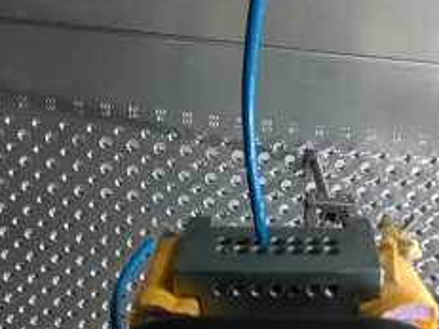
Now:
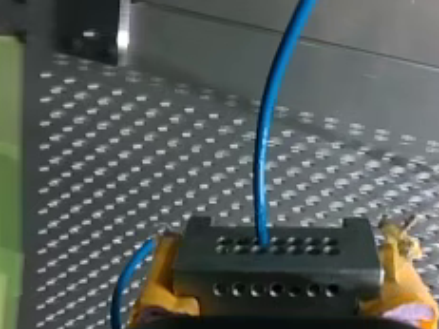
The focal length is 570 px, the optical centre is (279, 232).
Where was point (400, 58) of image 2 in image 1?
[215, 40]
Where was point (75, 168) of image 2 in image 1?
out of view
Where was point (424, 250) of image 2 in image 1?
hidden
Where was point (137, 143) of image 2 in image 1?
out of view
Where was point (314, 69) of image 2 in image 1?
[131, 61]
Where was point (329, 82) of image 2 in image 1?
[149, 73]
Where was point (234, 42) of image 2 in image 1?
[41, 43]
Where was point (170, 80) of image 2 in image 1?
out of view
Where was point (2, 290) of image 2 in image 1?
out of view
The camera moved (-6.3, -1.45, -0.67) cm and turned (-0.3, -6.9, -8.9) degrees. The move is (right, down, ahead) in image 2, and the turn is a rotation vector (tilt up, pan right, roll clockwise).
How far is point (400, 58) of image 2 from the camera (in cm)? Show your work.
Match in image 1: (215, 40)
Lens distortion: small
With the camera's turn undone = (215, 40) rotated by (0.3, 6.9, 8.9) degrees = (314, 35)
Shift in x = 314 - 400 = -86 px
Pixels from centre = 314 - 279 = 35 px
Depth = (focal length * move right - pixels from centre * move ahead) / shift = (570 * (-6.3) - 35 * (-0.67)) / (-86) = (-3591 - (-23.45)) / (-86) = -3567.55 / (-86) = 41.5 cm
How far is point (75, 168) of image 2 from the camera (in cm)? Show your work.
Match in image 1: out of view, so can't triangulate
Estimated depth ~ 49.4 cm
